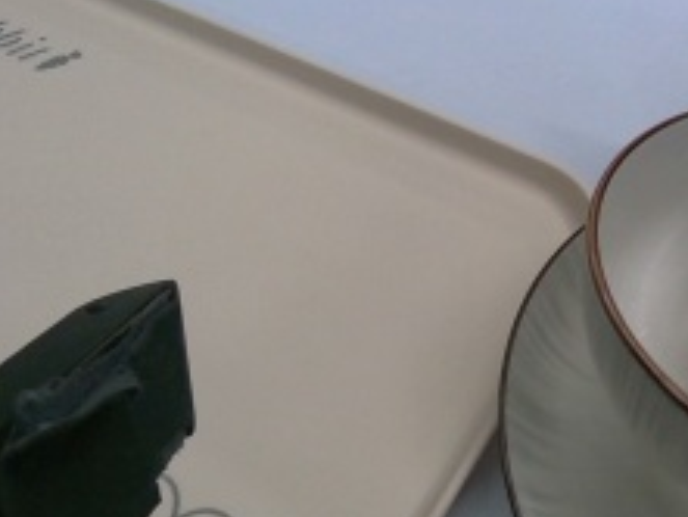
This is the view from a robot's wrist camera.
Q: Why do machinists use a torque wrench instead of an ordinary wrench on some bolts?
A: A torque wrench lets them tighten a bolt to a set torque, so it isn't too loose or too tight.
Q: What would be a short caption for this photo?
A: Cream tray beside brown-rimmed dishes
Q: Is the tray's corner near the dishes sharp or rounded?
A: Rounded
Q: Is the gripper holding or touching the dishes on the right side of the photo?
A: No, it isn't
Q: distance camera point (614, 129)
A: In this image, the depth of point (614, 129) is roughly 27.3cm.
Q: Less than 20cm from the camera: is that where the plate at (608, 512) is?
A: yes
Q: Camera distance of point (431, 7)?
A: From the look of it, point (431, 7) is 33.7cm from the camera.
